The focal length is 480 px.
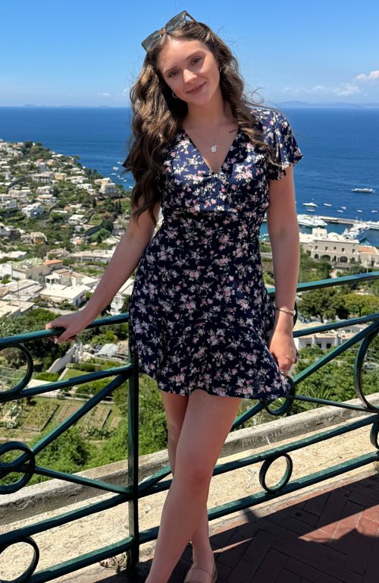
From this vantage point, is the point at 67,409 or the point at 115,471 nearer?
the point at 115,471

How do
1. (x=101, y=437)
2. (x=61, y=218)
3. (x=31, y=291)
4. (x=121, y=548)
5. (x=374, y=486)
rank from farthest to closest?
(x=61, y=218)
(x=31, y=291)
(x=101, y=437)
(x=374, y=486)
(x=121, y=548)

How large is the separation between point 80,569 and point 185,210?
40.9 inches

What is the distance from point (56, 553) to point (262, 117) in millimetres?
1492

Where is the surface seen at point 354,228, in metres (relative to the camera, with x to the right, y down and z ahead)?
(20.17, -7.74, 58.50)

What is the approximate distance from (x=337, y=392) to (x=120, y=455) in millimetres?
8585

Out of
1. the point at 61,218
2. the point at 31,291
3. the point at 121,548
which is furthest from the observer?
the point at 61,218

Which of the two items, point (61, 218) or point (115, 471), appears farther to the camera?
point (61, 218)

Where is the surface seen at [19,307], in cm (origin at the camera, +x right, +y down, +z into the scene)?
(-1234, 113, 3469)

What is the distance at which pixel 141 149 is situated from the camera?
1.19 m

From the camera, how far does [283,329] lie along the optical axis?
44.9 inches

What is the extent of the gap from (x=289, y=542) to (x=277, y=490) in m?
0.15

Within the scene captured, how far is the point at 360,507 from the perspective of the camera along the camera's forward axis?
1581mm

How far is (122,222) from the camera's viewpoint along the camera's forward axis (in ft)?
194

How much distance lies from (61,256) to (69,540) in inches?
1909

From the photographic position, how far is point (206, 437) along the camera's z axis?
41.3 inches

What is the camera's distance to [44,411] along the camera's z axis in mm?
23562

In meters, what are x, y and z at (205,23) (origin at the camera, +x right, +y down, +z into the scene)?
(0.04, -0.65, 1.15)

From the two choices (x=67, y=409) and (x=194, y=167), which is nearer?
(x=194, y=167)

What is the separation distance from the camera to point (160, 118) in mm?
1194

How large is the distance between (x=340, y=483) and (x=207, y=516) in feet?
2.11

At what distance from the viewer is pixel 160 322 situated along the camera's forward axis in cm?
113

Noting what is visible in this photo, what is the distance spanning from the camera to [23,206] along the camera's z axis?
63406 mm
